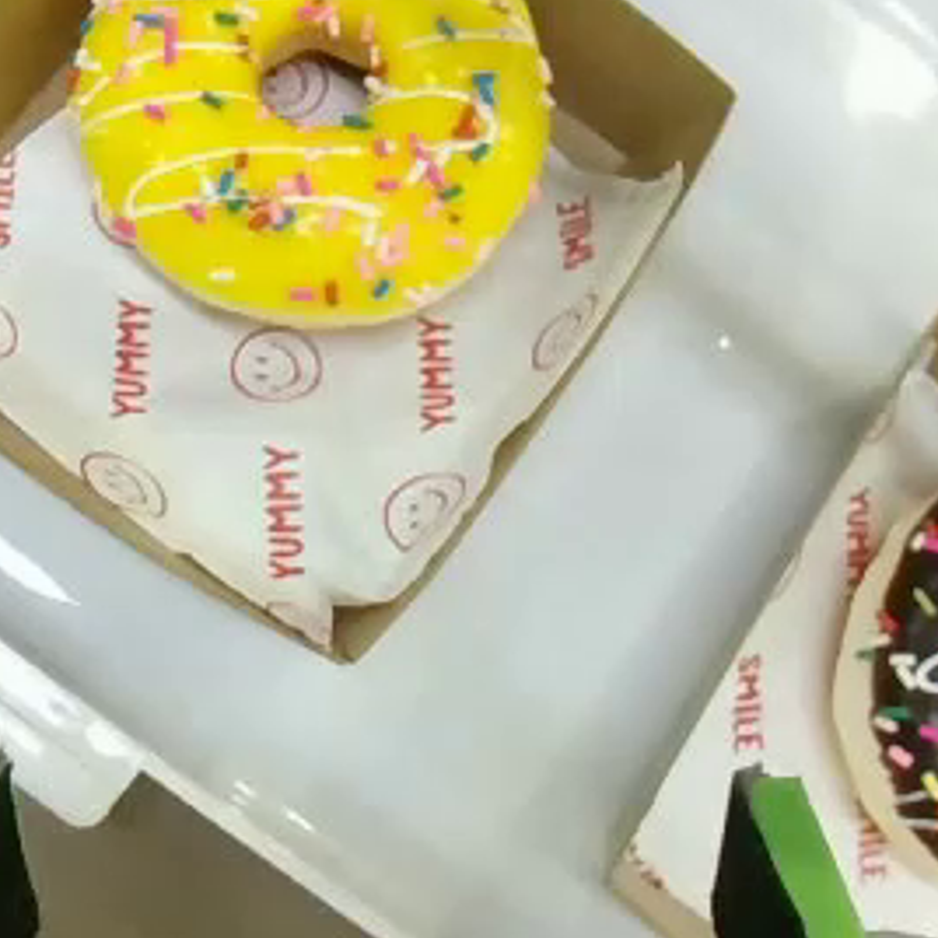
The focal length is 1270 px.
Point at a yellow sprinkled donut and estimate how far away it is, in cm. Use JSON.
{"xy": [348, 222], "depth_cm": 22.4}
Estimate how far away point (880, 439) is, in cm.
25.7
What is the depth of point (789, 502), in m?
0.26
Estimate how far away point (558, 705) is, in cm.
24.4
